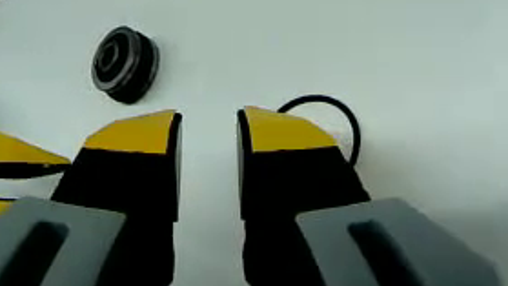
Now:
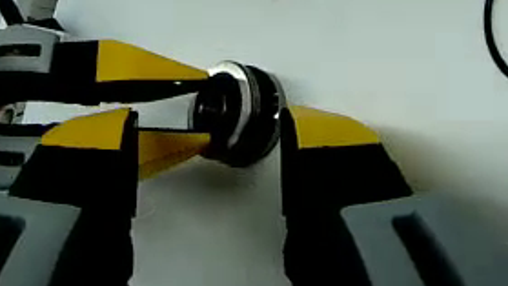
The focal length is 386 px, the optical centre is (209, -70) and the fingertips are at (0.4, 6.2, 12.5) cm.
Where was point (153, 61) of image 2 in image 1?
[29, 149]
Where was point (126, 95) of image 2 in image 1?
[10, 173]
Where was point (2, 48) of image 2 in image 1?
out of view
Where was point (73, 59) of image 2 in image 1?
out of view
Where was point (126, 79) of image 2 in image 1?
[9, 161]
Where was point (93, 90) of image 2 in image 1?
out of view
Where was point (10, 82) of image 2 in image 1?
out of view
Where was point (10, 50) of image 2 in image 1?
out of view
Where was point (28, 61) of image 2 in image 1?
out of view
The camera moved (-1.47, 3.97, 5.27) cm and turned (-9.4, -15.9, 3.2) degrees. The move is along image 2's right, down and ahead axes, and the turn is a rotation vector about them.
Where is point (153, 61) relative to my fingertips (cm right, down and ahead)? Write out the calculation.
Match in image 1: (29, 149)
Lens distortion: too large to triangulate
Depth by eye ≈ 15.0 cm
Right of the camera ≈ -2.3 cm
Down from the camera ≈ 5.3 cm
Offset = (right, down, depth) - fingertips = (-2.3, 5.3, 15.0) - (0.4, 6.2, 12.5) = (-2.7, -0.9, 2.5) cm
Would the fingertips close on that exact spot? no
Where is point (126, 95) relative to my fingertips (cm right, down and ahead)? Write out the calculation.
Match in image 1: (10, 173)
Lens distortion: too large to triangulate
Depth by eye ≈ 14.8 cm
Right of the camera ≈ -3.5 cm
Down from the camera ≈ 6.9 cm
Offset = (right, down, depth) - fingertips = (-3.5, 6.9, 14.8) - (0.4, 6.2, 12.5) = (-3.9, 0.7, 2.3) cm
Would the fingertips close on that exact spot? no
